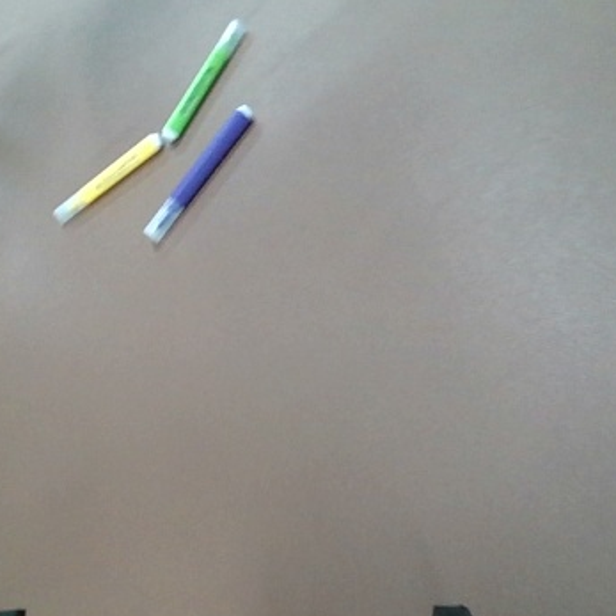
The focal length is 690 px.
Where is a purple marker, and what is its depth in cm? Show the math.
Location: (238, 125)
Edge pixels: (149, 239), (249, 108)
Span in pixels = √((249 − 149)² + (239 − 108)²) = 165 px
True span ≈ 13.4 cm
Depth = focal length × true span ÷ span in pixels = 690 × 13.4 ÷ 165 = 56.0 cm
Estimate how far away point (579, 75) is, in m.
0.392
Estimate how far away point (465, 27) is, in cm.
46.8
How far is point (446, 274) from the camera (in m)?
0.382
